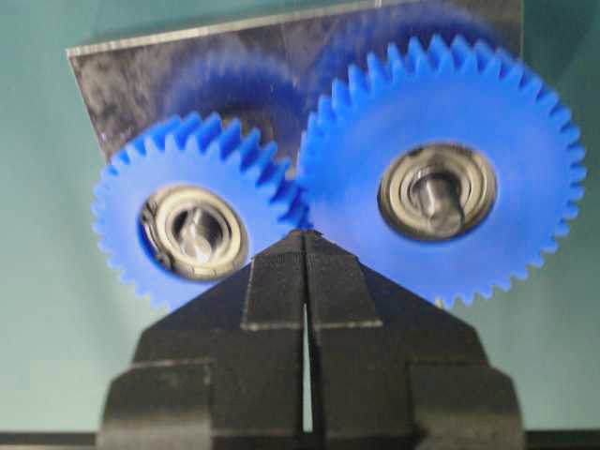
I'd like the distance from the camera to pixel (72, 344). Answer: The camera is 30 cm from pixel (72, 344).
What distance is the small bright-blue toothed plastic gear near (190, 228) from the camera at? Answer: Close to 18 cm.
Looking at this photo, is pixel (230, 97) or pixel (232, 385) farther from where the picture was taken? Answer: The more distant is pixel (230, 97).
Please report the distance between the lens and pixel (196, 154). Answer: Looks like 17 cm.
How far apart are pixel (72, 344) and the small bright-blue toothed plastic gear near (190, 228) in real space, point to point? Answer: It's about 15 cm.
Who's farther from the camera here, pixel (38, 394) or pixel (244, 374)? Answer: It would be pixel (38, 394).
Determine whether pixel (560, 18) is positioned at a distance of less than 50 cm from the camera. Answer: Yes
I want to know how far pixel (230, 97) is from pixel (196, 154). Answer: Somewhere around 5 cm.
